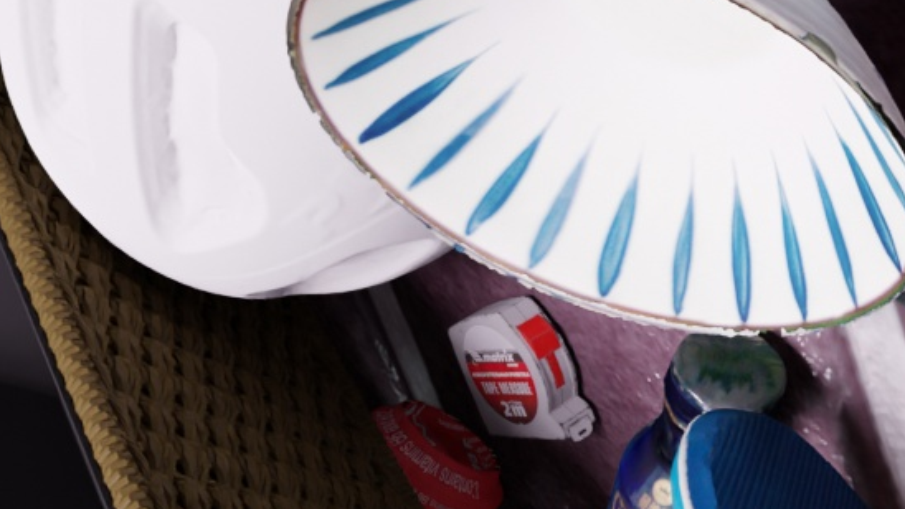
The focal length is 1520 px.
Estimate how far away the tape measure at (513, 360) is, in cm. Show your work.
Edge pixels: (508, 298), (561, 441)
True size ≈ 6.5 cm
Apparent size = sqrt((561 - 508)^2 + (441 - 298)^2) = 153 px
Distance from the camera = focal length * true size / apparent size = 1520 * 6.5 / 153 = 64.6 cm
